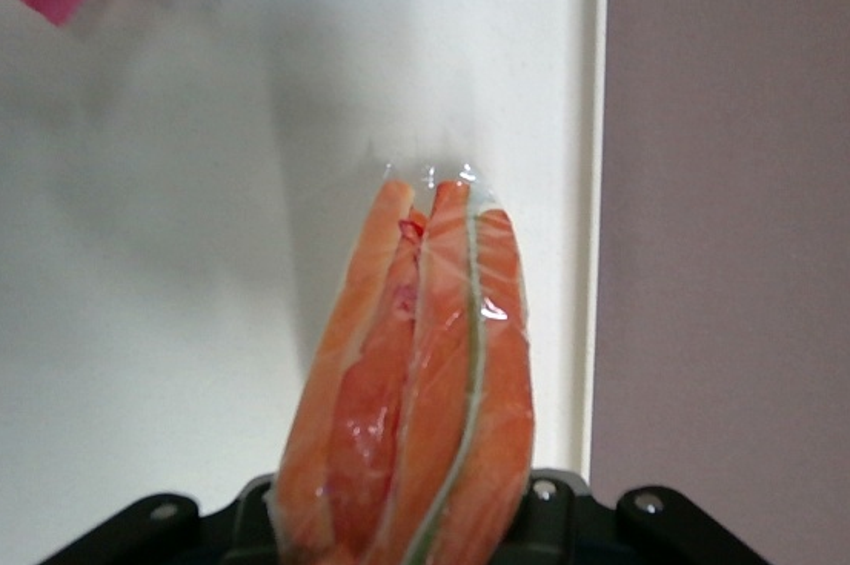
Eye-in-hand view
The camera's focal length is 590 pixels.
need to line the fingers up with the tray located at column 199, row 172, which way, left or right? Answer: For the tray located at column 199, row 172, it's left.
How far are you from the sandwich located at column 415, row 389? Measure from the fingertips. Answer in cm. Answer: Around 5.3 centimetres, I'd say.
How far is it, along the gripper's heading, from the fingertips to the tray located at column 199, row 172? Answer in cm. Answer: 5.1 centimetres from the fingertips.
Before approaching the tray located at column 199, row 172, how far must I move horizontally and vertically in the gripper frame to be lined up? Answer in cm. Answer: Move 7.9 centimetres to the left and 6.8 centimetres up.
